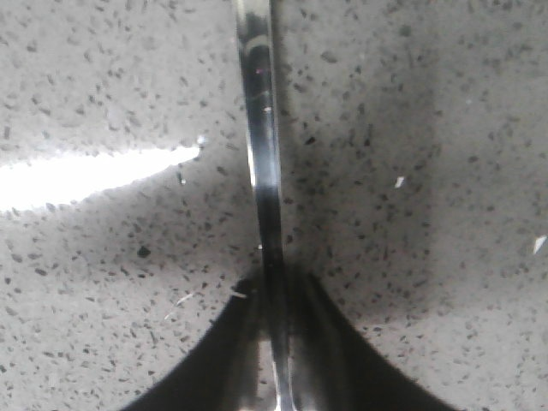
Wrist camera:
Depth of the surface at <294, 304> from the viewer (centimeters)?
12.5 centimeters

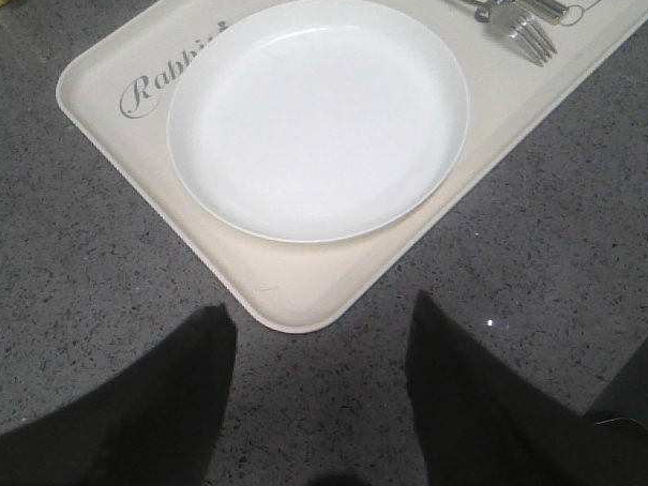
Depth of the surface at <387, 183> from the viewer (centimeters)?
31.2 centimeters

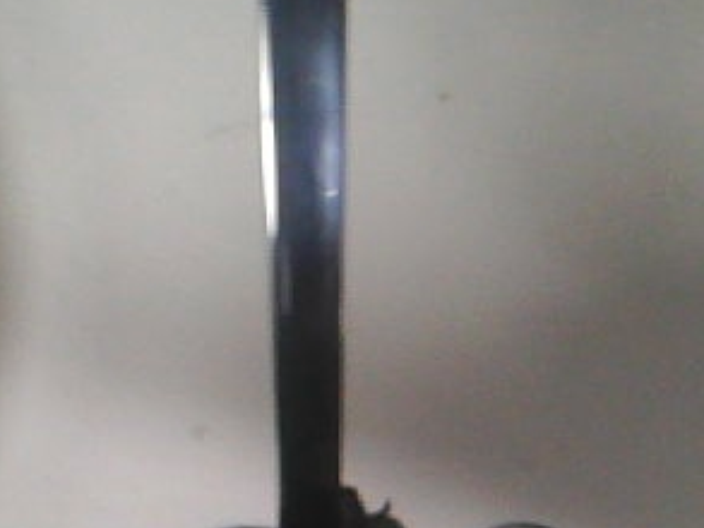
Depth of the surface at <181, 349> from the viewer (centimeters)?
19.4 centimeters

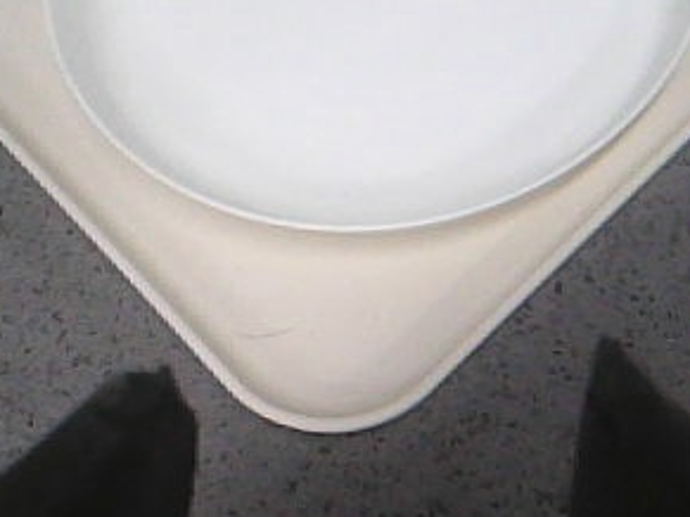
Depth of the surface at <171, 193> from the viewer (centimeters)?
31.4 centimeters

